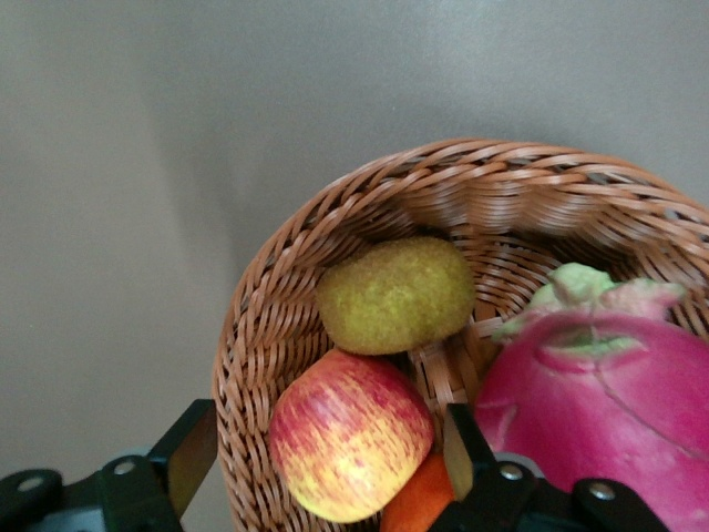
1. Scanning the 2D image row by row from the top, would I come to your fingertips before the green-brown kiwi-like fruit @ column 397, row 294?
no
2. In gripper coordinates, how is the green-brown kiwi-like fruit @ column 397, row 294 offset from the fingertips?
right 2.6 cm, up 5.2 cm, forward 1.1 cm
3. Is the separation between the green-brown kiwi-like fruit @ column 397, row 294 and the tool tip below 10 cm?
yes
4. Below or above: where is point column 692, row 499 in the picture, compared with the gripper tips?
below
